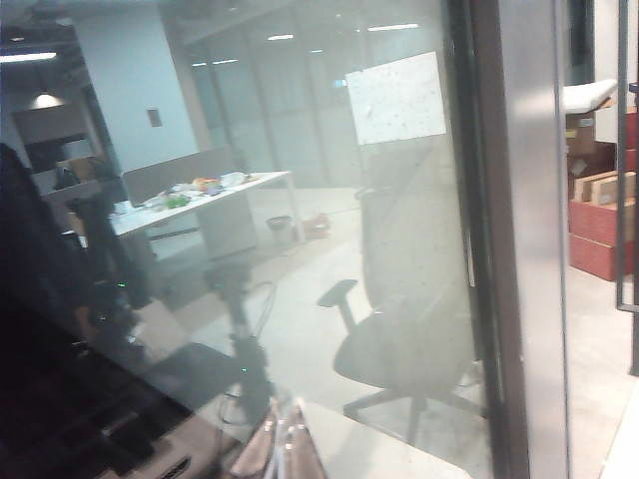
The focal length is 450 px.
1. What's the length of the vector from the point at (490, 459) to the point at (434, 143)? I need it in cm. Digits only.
67.1
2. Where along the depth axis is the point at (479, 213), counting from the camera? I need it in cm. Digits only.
76.1
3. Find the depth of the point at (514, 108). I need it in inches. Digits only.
27.3
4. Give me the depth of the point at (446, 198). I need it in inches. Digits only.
30.1
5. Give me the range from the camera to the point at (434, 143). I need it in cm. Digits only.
73.1
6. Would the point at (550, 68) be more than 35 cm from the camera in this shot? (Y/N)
Y
